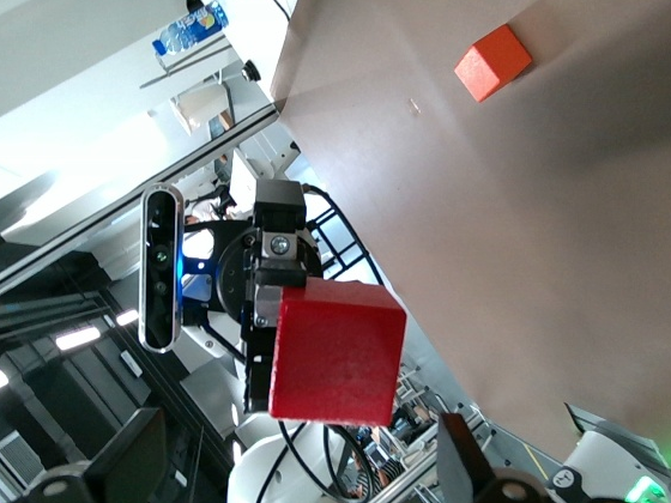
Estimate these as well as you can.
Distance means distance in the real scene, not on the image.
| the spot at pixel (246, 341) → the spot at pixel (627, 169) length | 41.6 centimeters. |
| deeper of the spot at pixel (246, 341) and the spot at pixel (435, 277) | The spot at pixel (435, 277). |
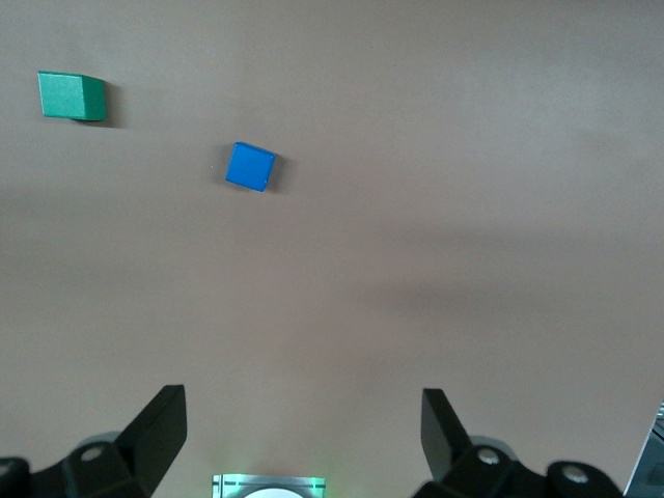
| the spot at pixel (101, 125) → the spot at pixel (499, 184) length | 54.9 centimeters. |
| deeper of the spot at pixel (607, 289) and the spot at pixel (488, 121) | The spot at pixel (607, 289). |
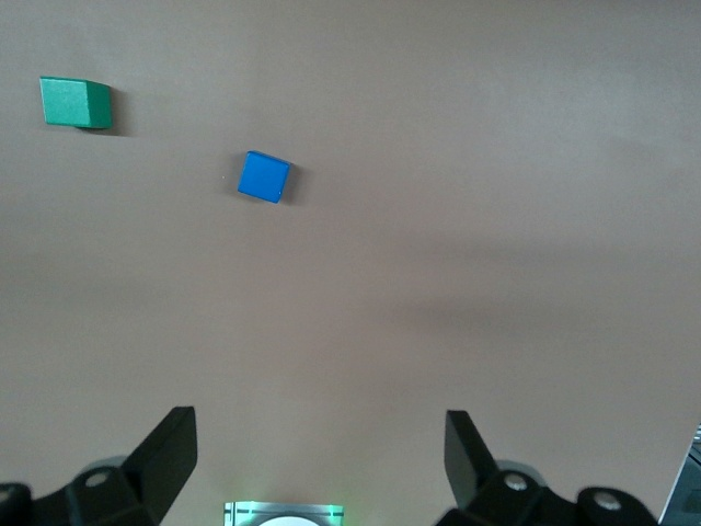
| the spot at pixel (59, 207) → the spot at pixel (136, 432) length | 34.7 centimeters. |
